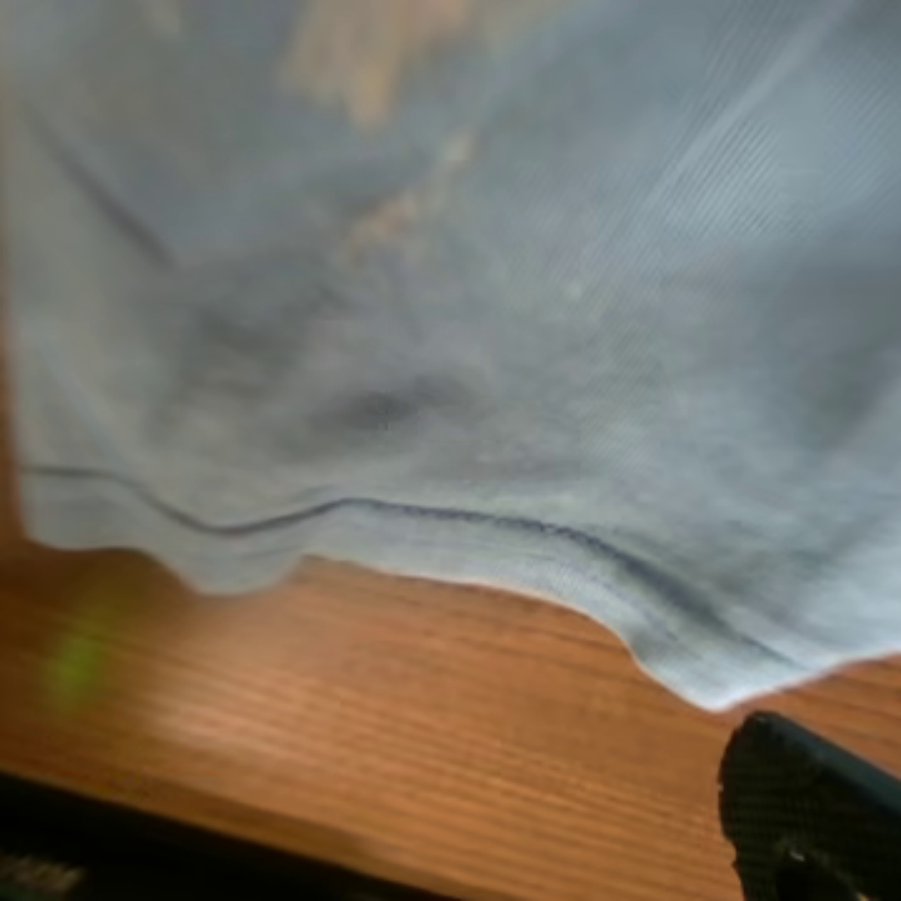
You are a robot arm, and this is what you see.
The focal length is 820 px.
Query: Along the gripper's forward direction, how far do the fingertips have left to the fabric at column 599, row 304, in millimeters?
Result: 35
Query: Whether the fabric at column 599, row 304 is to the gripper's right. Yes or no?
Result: Yes.
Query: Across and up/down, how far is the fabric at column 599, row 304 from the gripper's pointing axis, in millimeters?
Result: right 35 / up 43
